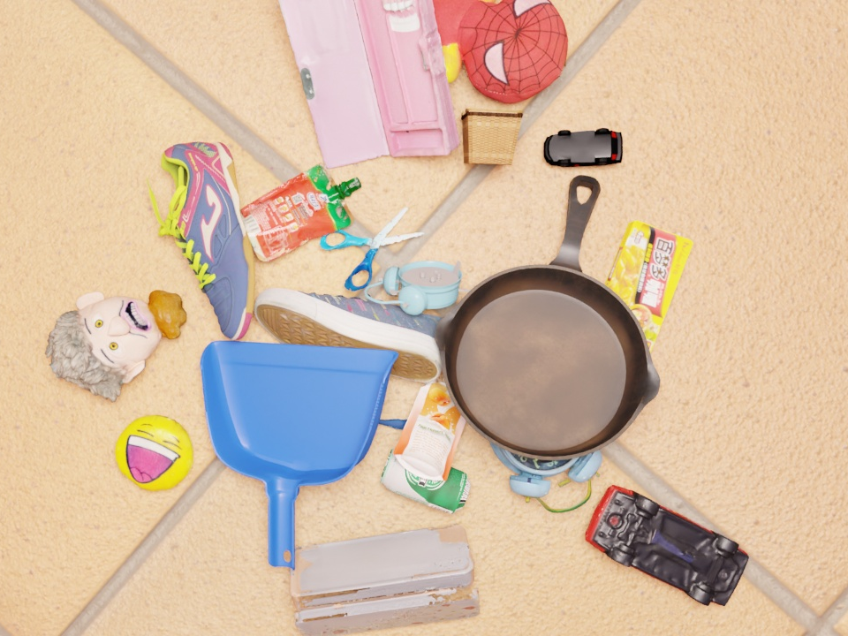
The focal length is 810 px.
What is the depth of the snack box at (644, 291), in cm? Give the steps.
Endpoints: (690, 239), (649, 346)
Actual span ≈ 13.7 cm
Apparent span = √((690 - 649)² + (346 - 239)²) = 115 px
Distance from the camera = focal length × actual span / apparent span = 810 × 13.7 / 115 = 96.5 cm
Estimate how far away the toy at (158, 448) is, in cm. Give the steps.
Endpoints: (115, 452), (192, 452)
Actual span ≈ 9.4 cm
Apparent span = 192 - 115 = 77 px
Distance from the camera = focal length × actual span / apparent span = 810 × 9.4 / 77 = 98.9 cm
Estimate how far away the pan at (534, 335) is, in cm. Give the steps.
Endpoints: (599, 193), (440, 363)
Actual span ≈ 26.8 cm
Apparent span = √((599 - 440)² + (363 - 193)²) = 233 px
Distance from the camera = focal length × actual span / apparent span = 810 × 26.8 / 233 = 93.2 cm
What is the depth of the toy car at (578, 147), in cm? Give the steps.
Endpoints: (543, 149), (622, 145)
Actual span ≈ 9.5 cm
Apparent span = √((622 - 543)² + (149 - 145)²) = 79 px
Distance from the camera = focal length × actual span / apparent span = 810 × 9.5 / 79 = 97.4 cm
